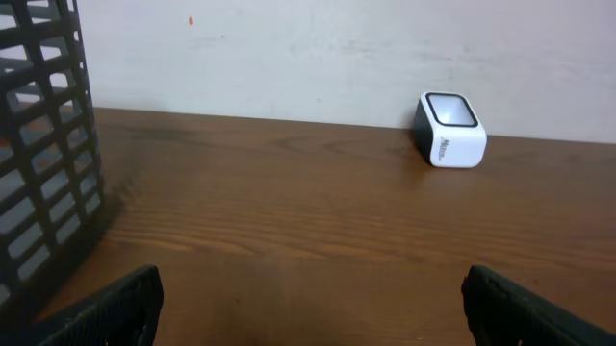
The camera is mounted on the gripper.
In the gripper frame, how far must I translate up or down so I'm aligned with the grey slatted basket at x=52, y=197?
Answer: down: 4.8 cm
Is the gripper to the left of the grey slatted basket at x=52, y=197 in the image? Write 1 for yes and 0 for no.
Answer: 0
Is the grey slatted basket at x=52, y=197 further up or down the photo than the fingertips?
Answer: up
